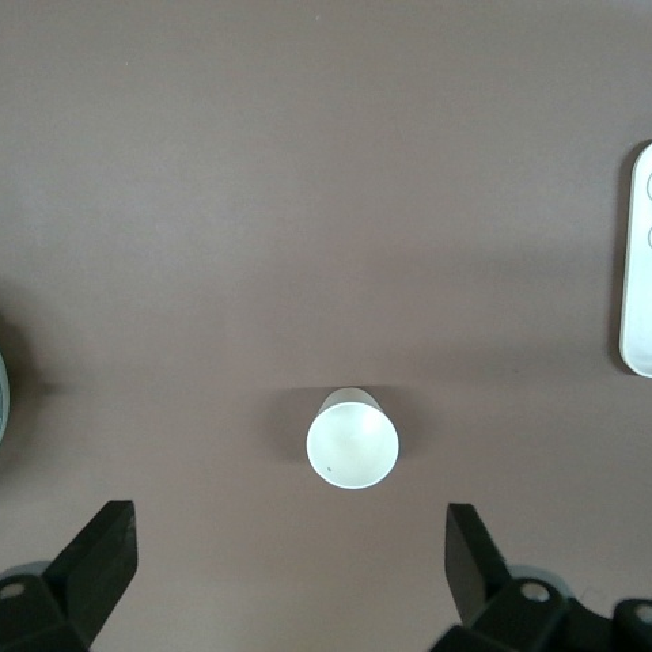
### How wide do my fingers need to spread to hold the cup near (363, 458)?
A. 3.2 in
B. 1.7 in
A

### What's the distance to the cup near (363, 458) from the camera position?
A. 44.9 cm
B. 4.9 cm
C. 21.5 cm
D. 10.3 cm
A

